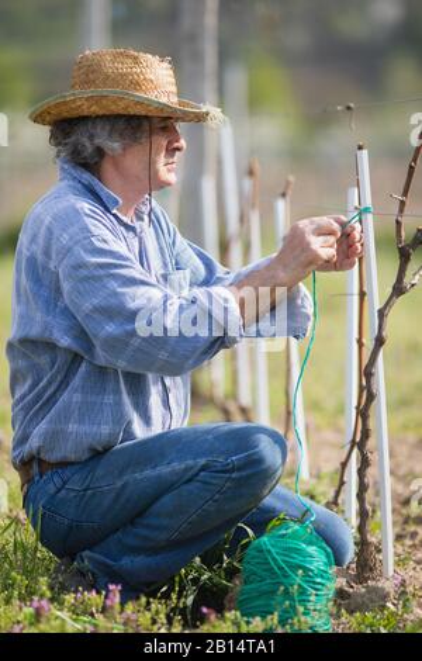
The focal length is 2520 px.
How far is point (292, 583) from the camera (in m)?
6.594
